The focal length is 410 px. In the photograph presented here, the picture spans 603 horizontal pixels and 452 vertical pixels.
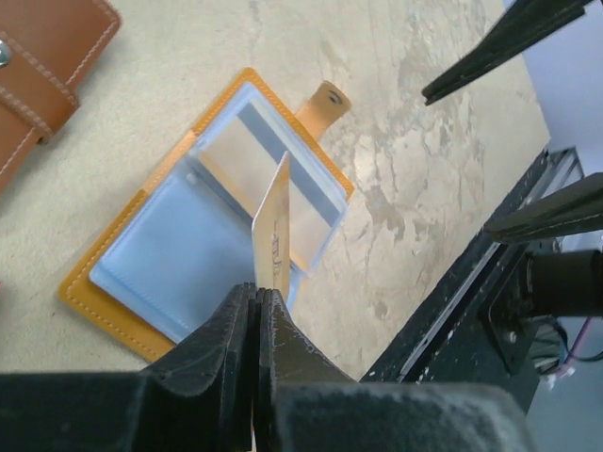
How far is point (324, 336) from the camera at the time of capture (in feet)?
0.799

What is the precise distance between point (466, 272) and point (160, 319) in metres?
0.284

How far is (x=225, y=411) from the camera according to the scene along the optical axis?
0.060 m

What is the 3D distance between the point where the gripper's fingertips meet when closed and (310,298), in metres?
0.097

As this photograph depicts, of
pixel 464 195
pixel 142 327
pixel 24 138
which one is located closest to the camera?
pixel 24 138

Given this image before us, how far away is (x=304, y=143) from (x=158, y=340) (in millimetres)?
140

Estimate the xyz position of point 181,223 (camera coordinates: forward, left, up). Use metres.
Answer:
(0.184, 0.055, 0.001)

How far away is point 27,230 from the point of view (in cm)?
15.0

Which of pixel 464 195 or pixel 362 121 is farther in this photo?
pixel 464 195

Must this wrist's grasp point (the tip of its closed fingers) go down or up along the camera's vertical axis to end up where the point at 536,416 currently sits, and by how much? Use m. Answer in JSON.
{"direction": "down", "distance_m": 0.155}

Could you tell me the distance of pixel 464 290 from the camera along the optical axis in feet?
1.180

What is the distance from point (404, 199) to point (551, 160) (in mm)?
375

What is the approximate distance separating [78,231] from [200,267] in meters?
0.054

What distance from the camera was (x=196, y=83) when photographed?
0.212 meters

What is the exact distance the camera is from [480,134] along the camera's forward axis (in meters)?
0.428

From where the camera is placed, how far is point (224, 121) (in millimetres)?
207

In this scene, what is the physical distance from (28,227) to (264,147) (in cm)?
11.9

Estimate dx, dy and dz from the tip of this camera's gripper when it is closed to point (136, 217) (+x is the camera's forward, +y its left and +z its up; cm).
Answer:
(2.5, 5.6, 2.9)

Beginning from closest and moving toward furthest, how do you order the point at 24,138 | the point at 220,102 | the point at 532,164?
1. the point at 24,138
2. the point at 220,102
3. the point at 532,164

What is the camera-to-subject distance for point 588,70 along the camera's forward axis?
1.812 ft

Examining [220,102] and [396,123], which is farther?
[396,123]

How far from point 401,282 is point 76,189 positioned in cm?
22.3

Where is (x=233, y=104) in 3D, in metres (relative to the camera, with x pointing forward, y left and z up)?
(0.214, 0.037, 0.064)

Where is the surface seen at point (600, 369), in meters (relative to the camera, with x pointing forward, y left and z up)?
(0.530, -0.377, -0.182)

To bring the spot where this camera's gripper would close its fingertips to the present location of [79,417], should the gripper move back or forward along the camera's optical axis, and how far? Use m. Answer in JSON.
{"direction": "back", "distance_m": 0.118}

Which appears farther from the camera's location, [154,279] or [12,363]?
[154,279]

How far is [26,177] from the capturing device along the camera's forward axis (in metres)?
0.153
